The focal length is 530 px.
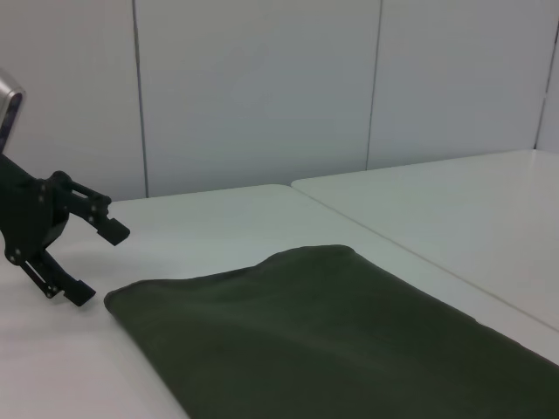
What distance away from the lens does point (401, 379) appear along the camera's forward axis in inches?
15.20

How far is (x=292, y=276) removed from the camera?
0.511 m

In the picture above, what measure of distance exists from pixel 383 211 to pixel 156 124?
347mm

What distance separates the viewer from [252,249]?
58.9cm

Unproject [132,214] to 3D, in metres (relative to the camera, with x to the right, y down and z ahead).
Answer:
(-0.196, 0.005, 0.681)

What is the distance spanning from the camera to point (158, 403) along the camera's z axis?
1.150 feet

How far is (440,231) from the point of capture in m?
0.657

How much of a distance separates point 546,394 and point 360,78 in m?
0.617

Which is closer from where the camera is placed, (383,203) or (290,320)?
(290,320)

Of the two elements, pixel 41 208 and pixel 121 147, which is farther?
pixel 121 147

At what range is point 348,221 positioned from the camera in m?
0.683

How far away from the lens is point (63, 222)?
17.20 inches

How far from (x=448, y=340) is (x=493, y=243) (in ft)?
0.757

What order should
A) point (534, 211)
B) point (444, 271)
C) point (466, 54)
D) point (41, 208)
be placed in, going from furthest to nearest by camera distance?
point (466, 54), point (534, 211), point (444, 271), point (41, 208)

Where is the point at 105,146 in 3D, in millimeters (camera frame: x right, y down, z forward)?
(-253, -90, 749)

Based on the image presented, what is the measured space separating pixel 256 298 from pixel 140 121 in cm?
39.5

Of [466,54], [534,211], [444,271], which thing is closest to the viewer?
[444,271]

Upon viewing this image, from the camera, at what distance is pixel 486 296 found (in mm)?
504

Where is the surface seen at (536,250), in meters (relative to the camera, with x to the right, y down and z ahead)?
(0.288, 0.047, 0.612)

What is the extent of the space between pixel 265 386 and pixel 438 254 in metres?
0.297

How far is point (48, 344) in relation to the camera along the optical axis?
0.411 metres

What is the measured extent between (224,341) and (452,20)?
741 millimetres

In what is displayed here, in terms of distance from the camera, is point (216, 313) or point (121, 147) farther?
point (121, 147)
